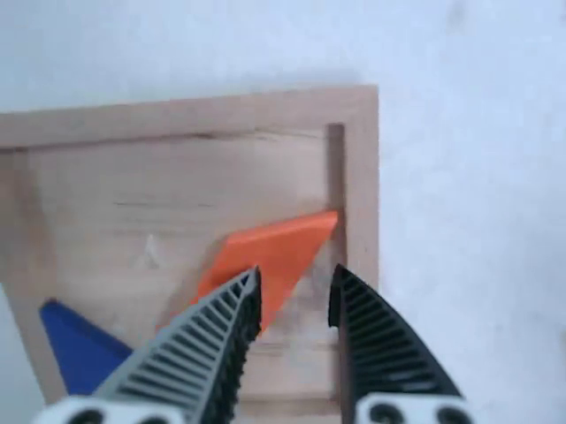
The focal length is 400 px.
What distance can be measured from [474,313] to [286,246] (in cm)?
6.8

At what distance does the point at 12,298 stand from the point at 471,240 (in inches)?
6.07

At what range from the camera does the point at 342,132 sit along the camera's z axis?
0.376ft

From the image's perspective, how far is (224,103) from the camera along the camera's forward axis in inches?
4.41

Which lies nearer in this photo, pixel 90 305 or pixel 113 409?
pixel 113 409

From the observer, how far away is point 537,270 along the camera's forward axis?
0.420ft

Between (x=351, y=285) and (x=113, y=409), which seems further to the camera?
(x=351, y=285)

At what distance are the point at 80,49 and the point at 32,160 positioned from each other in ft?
0.122

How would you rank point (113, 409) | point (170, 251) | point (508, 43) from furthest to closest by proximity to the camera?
point (170, 251), point (508, 43), point (113, 409)

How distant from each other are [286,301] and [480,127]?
3.14 inches

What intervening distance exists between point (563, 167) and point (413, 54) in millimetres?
56

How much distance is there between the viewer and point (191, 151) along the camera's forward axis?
0.118 m

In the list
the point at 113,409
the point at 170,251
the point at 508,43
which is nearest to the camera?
the point at 113,409

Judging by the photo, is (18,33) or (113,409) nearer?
(113,409)

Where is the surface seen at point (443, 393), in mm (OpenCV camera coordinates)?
(33, 37, 81)

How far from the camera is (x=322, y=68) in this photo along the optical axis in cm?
11.0

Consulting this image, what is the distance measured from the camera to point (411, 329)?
0.098 m

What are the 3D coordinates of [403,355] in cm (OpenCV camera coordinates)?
(2.7, 3.2, 9.1)

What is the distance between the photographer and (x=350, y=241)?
0.125m

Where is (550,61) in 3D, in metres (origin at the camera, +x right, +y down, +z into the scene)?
(0.072, -0.041, 0.107)

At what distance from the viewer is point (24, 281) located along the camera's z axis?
0.445ft

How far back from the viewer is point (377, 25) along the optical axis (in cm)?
10.6

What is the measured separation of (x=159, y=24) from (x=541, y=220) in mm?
124
